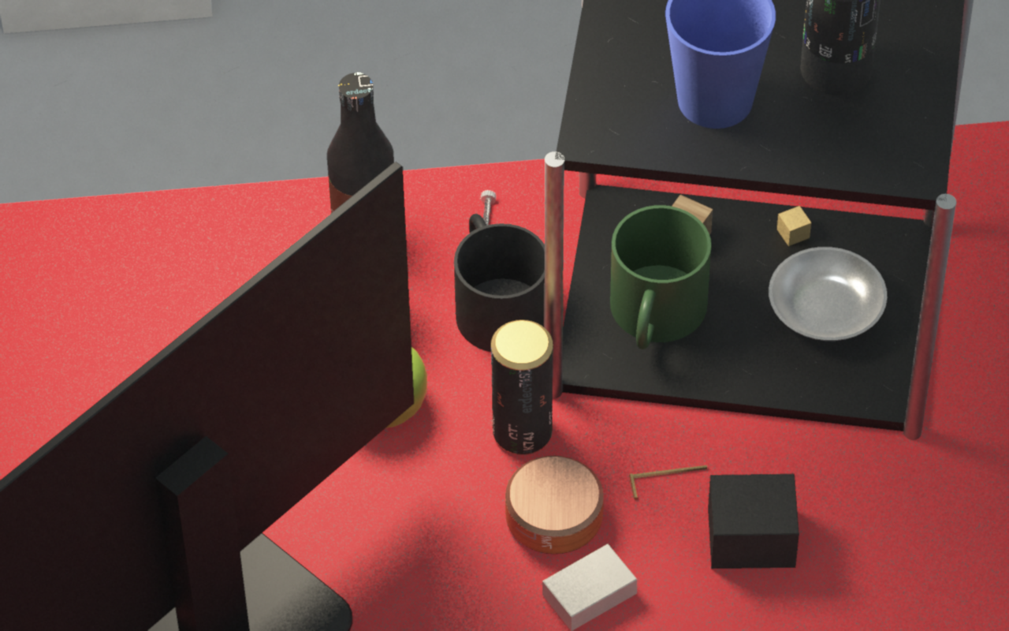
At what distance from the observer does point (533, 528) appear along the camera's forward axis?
117.21 inches

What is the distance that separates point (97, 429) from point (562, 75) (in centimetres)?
203.9

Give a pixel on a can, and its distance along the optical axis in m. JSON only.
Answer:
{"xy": [522, 386], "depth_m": 2.980}

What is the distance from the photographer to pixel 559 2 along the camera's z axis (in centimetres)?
464.7

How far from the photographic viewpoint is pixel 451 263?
3.20 meters

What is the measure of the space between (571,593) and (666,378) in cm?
25.0

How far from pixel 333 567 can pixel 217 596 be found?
170 millimetres

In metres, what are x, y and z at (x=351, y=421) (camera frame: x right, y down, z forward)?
(-0.129, 0.089, 2.916)

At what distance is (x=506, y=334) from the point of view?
9.772ft

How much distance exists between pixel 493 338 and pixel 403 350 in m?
0.10

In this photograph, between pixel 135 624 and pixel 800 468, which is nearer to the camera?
pixel 135 624

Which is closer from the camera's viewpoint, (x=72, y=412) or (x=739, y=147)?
(x=739, y=147)

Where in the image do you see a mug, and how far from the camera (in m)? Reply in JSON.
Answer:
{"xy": [660, 274], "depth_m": 3.166}

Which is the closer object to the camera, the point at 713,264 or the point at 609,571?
the point at 609,571

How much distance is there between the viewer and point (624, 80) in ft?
9.53

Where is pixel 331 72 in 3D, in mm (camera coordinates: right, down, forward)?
(-228, -319, 4574)

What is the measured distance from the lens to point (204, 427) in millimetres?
2729

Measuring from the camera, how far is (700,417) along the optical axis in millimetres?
3088

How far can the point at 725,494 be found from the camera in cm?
297.4
